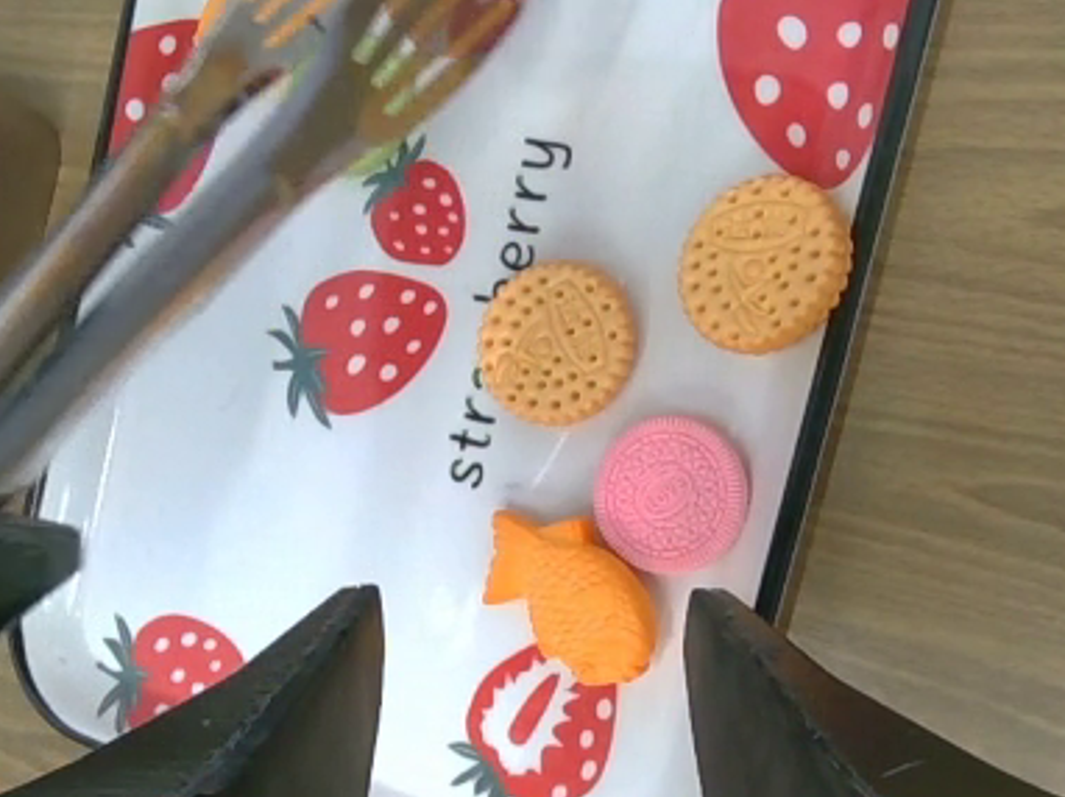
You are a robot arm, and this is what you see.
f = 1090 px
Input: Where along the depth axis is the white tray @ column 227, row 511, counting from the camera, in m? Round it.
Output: I'd estimate 0.37 meters.
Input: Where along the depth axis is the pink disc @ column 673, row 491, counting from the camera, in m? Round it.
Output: I'd estimate 0.30 meters.
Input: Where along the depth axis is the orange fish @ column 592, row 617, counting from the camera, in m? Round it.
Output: I'd estimate 0.30 meters.
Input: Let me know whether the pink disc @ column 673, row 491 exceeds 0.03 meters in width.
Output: yes
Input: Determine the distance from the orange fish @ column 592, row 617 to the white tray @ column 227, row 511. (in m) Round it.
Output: ~0.14 meters
